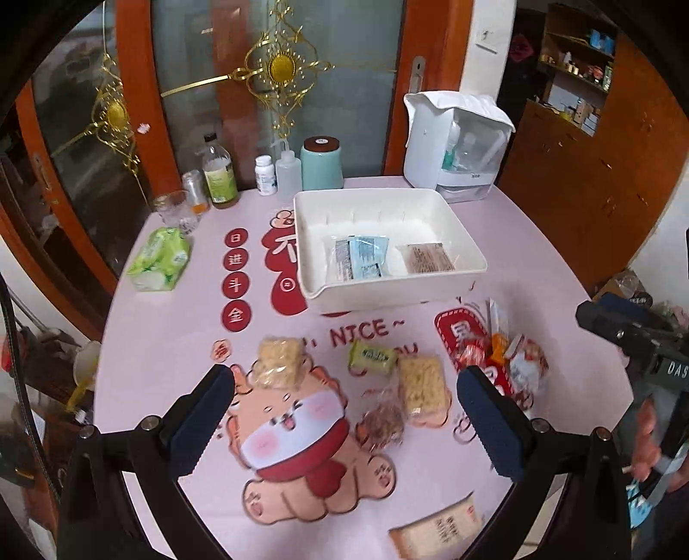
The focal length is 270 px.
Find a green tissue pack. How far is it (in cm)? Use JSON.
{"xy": [161, 258], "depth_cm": 44.9}
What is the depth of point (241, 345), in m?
0.396
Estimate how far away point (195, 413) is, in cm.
7.3
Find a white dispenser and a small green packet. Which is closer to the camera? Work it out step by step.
White dispenser: at (456, 146), depth ~ 55.5 cm
Small green packet: at (371, 357), depth ~ 37.9 cm
Comparison: 37.9 < 55.5
Closer: small green packet
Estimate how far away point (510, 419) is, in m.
0.066
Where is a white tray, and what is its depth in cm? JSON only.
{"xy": [465, 241], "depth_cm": 46.2}
